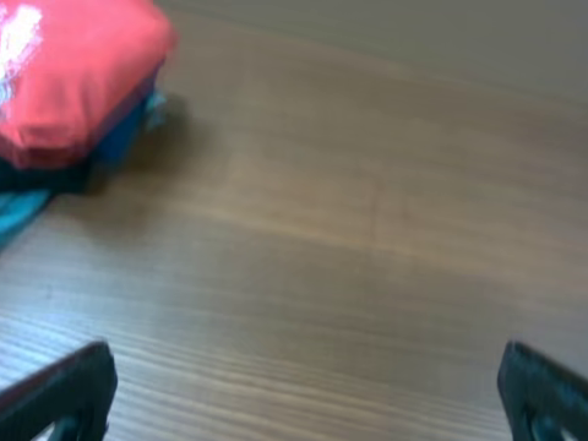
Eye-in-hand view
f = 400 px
[request] Where along the depth axis is the surface at (x=305, y=358), counting from the camera (centimetres)? Round it.
[reply] 31cm, roughly.
[request] Where along the depth axis is the surface at (x=560, y=408), counting from the camera (centimetres)? Round it.
[reply] 7cm, roughly.
[request] Where along the depth axis is the surface at (x=387, y=309), counting from the camera (centimetres)? Round it.
[reply] 35cm, roughly.
[request] Where along the depth axis is the surface at (x=412, y=47), counting from the camera (centimetres)? Round it.
[reply] 59cm, roughly.
